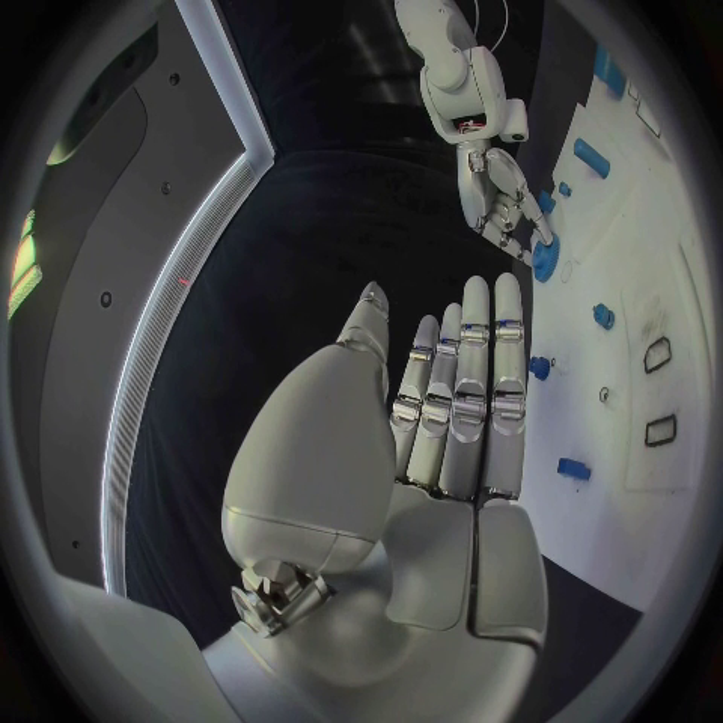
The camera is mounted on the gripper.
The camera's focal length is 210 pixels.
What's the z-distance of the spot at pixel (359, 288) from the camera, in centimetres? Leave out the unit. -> 68.9
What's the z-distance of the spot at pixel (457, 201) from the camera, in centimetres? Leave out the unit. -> 69.9
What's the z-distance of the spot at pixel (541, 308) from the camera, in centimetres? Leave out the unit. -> 23.2
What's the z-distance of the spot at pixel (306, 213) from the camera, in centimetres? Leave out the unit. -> 82.2
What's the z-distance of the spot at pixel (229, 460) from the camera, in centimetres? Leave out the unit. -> 63.5
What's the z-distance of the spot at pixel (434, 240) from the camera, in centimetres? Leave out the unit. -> 66.9
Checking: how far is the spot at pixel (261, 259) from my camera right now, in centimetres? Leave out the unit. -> 81.3
